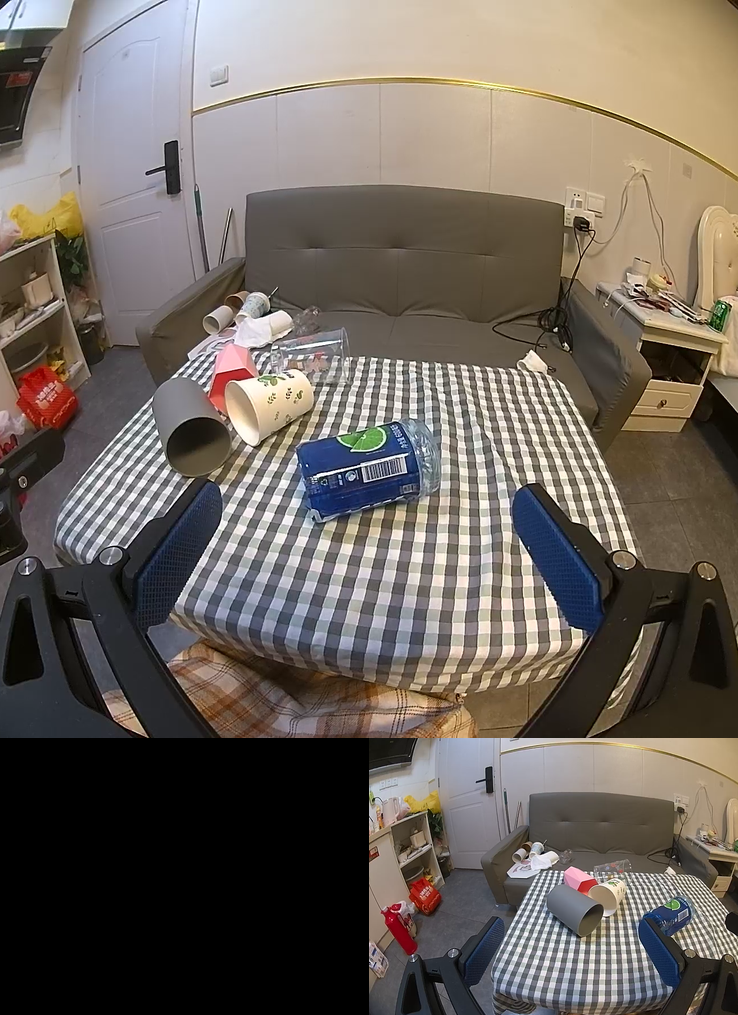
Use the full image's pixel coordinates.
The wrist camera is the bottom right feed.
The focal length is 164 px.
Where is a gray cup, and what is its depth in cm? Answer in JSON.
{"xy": [574, 913], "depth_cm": 27.8}
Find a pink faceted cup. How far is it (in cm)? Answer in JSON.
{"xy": [578, 880], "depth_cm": 37.6}
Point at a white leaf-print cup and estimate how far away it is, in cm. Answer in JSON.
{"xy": [609, 896], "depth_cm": 33.1}
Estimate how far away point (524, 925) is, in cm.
32.4
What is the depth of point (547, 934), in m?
0.302
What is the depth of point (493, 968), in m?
0.223
